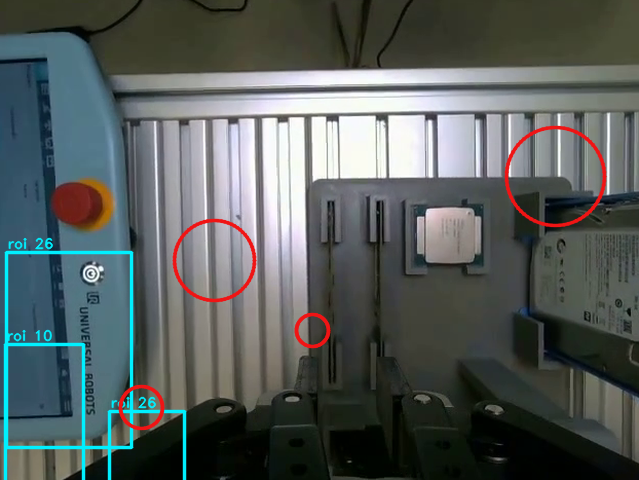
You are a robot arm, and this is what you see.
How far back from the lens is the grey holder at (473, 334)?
32.0 cm

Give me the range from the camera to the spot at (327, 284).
32.2 cm

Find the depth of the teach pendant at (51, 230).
29.1 cm

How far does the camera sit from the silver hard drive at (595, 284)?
24.1 cm

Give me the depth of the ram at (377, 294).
31.8 cm

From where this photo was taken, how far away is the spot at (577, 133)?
33.2 cm

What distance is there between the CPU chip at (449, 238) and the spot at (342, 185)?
9.2 cm

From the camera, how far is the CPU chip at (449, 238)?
30.6 cm

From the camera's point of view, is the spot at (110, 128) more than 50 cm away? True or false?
false

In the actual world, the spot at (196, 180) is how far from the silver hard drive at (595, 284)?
29.1 cm

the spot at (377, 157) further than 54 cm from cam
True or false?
false

